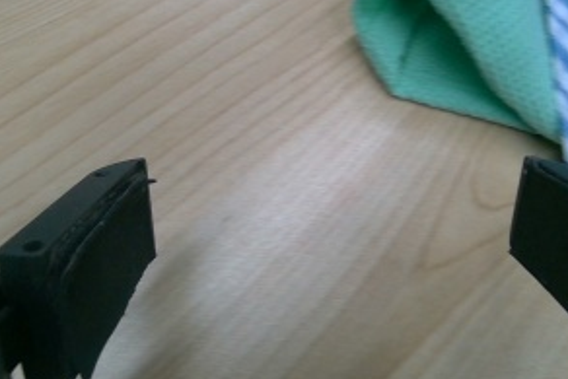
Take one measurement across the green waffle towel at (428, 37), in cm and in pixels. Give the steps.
Actual size ~ 6.0 cm
Edges: (363, 45), (543, 25)
Size in the image = sqrt((543 - 363)**2 + (45 - 25)**2) = 181 px
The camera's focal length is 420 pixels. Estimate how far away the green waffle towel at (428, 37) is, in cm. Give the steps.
Depth = focal length * actual size / size in the image = 420 * 6.0 / 181 = 13.9 cm
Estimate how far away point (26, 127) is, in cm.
13.2
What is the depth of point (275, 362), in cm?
10.6
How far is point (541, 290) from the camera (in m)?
0.119
